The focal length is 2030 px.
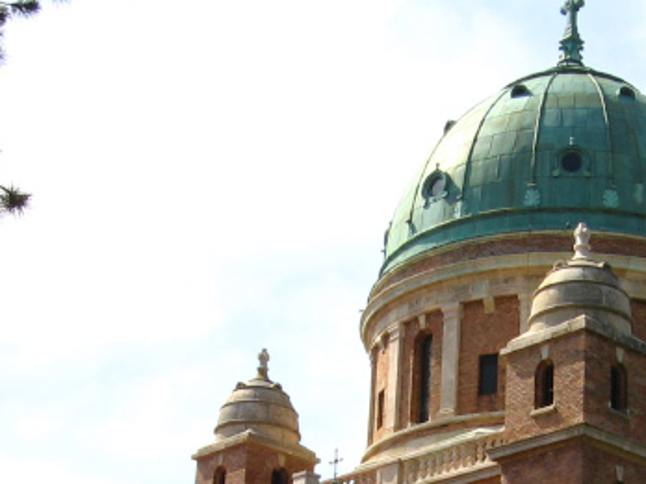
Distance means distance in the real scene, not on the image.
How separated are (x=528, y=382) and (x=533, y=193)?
766 cm

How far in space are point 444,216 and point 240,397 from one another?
543 cm

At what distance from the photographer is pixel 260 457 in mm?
38591

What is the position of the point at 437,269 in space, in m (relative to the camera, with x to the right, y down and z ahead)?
(2.22, 0.54, 39.53)

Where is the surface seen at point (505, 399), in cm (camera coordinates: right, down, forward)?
(311, 268, 3444)

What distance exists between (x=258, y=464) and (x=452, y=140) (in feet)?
26.9

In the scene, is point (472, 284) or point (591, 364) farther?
point (472, 284)

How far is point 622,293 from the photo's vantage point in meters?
33.8

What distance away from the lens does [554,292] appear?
33388 mm

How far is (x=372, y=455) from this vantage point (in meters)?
39.9

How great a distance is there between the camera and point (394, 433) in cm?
3912

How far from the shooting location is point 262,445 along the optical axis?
127 ft

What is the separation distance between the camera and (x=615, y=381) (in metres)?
32.5

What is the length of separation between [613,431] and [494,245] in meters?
8.12

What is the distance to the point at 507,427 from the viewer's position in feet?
107

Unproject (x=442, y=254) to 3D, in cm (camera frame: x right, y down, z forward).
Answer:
(235, 25, 3978)

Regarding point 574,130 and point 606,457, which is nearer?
point 606,457

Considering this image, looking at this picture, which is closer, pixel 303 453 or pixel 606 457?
pixel 606 457

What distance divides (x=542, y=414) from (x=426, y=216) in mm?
9537

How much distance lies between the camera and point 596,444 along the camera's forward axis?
31.1 metres

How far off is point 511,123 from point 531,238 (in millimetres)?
3220
